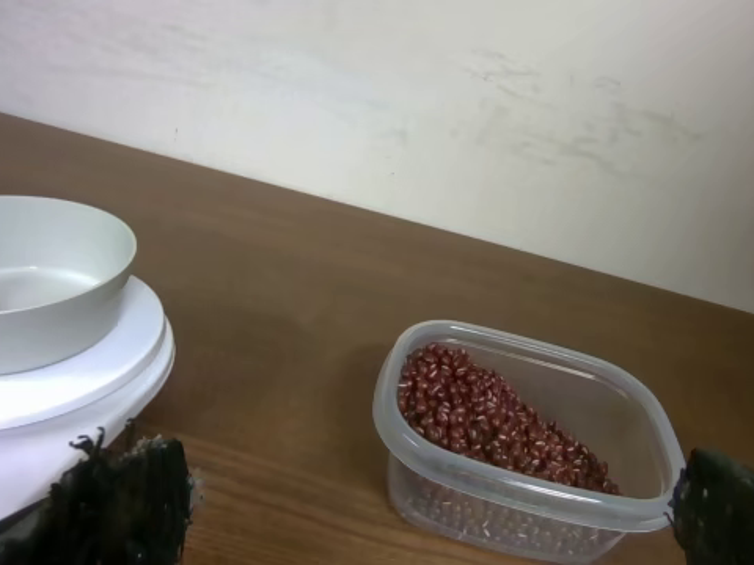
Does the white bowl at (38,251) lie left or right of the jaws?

Left.

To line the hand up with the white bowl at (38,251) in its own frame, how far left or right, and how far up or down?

246 mm to the left; 40 mm down.

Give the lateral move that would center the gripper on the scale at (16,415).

198 mm to the left.

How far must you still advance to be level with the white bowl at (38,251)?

Approximately 213 mm.

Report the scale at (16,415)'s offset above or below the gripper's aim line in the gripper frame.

83 mm down.

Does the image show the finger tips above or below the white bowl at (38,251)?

Below.

